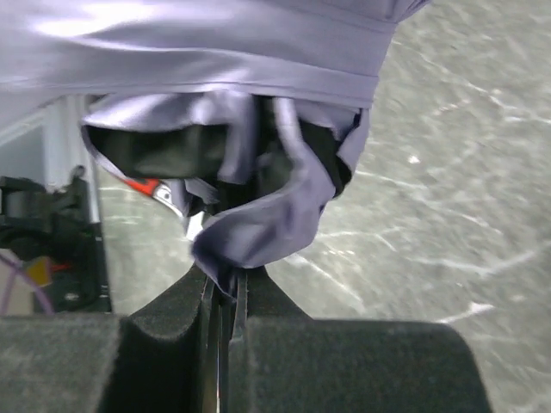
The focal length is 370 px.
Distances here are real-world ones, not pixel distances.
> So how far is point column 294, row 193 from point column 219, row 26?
4.6 cm
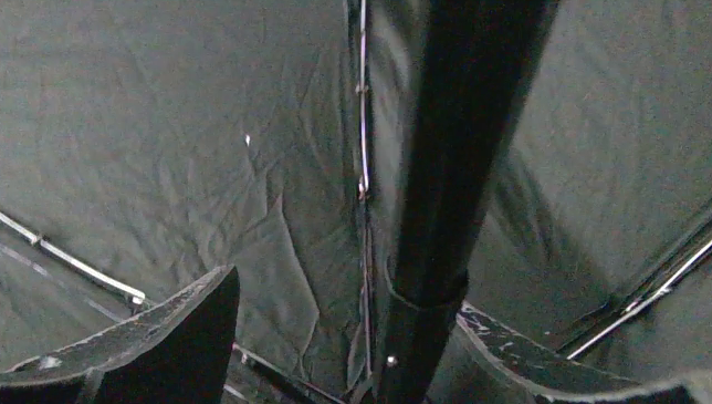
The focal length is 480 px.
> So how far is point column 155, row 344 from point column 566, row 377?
6.8 cm
